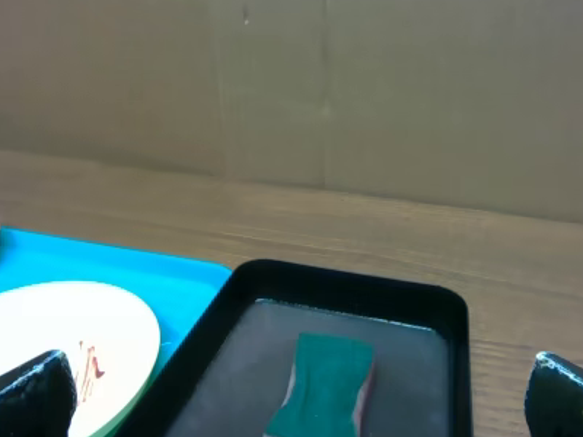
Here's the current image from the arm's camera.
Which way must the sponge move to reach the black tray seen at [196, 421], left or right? left
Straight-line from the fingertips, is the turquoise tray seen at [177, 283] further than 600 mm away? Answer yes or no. no
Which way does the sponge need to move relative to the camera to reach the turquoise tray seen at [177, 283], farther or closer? farther
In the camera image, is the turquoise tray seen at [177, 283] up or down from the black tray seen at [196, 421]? up
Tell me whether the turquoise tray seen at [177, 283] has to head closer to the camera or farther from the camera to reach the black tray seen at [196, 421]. closer
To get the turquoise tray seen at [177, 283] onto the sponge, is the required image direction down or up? down
